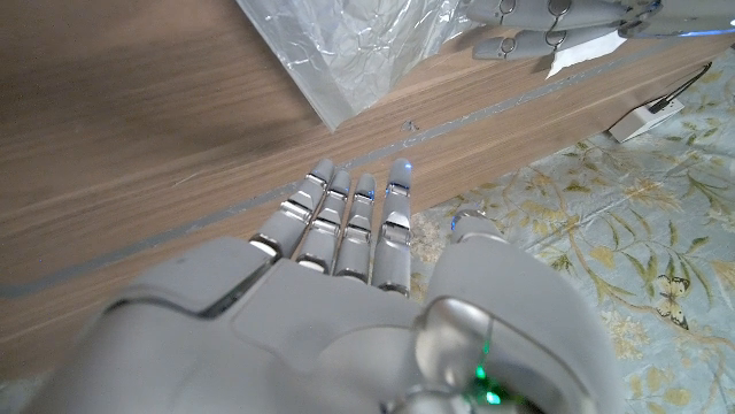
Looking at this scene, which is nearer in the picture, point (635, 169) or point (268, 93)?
point (268, 93)

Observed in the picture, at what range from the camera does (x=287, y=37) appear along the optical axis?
143 millimetres

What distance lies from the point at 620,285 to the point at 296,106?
58.0 cm

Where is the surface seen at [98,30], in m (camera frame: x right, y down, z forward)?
(-0.133, -0.083, 0.123)

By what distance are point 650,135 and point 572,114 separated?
0.332 m

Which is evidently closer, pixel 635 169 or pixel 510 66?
pixel 510 66

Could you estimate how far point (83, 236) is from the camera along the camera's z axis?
22.1cm

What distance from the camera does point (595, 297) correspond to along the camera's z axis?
0.439 m

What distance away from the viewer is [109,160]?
0.579ft

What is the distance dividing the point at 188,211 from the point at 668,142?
0.949 metres

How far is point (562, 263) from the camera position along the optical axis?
0.472 metres

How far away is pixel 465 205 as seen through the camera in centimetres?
55.3

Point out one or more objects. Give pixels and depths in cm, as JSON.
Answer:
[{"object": "foil", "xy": [346, 47], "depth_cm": 16.1}]

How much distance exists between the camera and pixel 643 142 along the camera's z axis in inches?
23.66

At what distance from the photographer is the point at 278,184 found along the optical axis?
275 millimetres

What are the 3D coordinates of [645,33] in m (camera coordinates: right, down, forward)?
(0.196, -0.120, 0.183)

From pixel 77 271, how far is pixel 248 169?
200 millimetres

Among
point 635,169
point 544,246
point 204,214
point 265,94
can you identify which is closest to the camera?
point 265,94
